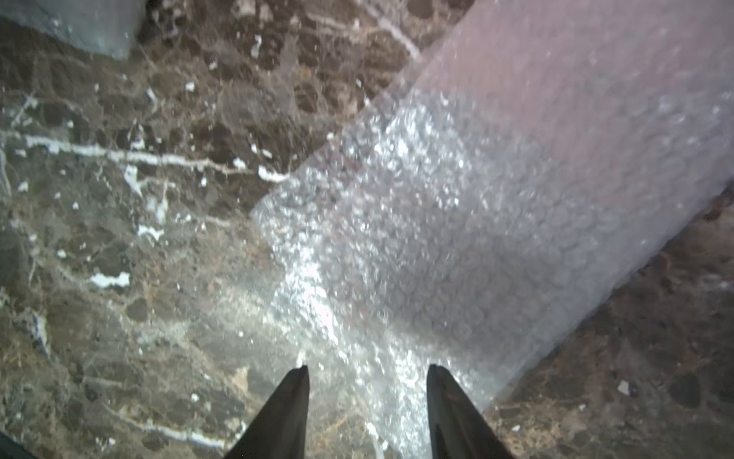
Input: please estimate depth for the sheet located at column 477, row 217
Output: 14.9 centimetres
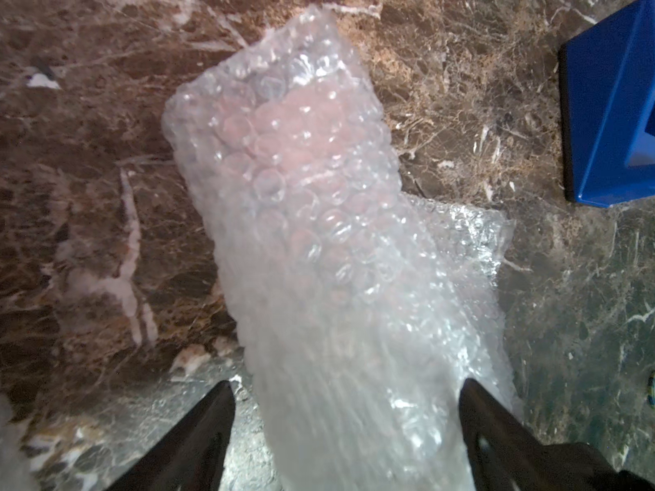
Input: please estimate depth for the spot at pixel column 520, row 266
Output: 21.6 centimetres
